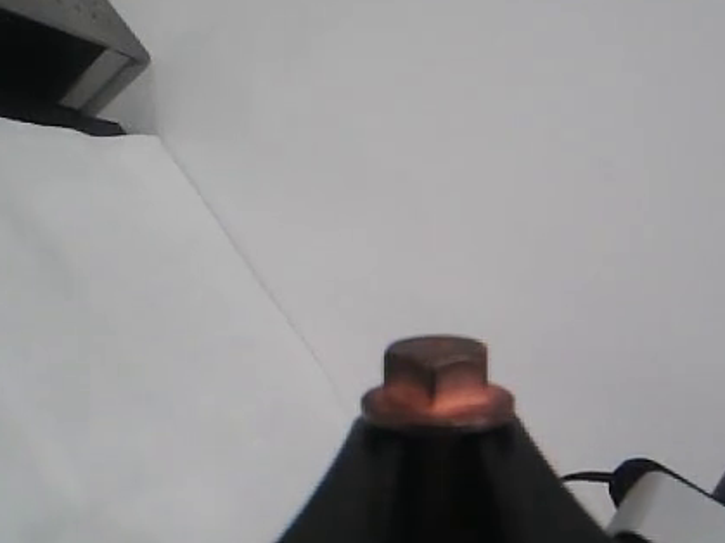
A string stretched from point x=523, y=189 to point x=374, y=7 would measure 21.3 cm.
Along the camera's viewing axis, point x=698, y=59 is 66.9 cm out.
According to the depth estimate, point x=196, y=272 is 73.2 cm from the camera.
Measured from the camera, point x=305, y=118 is 79.6 cm away.
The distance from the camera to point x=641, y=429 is 70.5 cm.
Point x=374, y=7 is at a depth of 76.2 cm.
